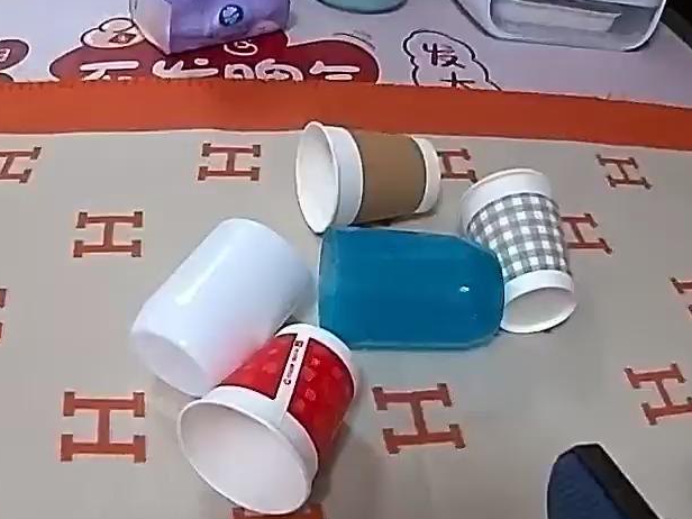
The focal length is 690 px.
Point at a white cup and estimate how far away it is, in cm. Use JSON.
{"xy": [226, 303], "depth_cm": 35.9}
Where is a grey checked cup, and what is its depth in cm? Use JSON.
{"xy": [524, 247], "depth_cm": 39.3}
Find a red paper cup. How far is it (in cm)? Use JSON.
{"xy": [276, 421], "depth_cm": 29.1}
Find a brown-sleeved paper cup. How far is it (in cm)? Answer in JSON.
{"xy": [366, 174], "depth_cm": 43.6}
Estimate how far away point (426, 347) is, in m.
0.407
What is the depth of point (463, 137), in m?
0.564
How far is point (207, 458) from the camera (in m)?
0.342
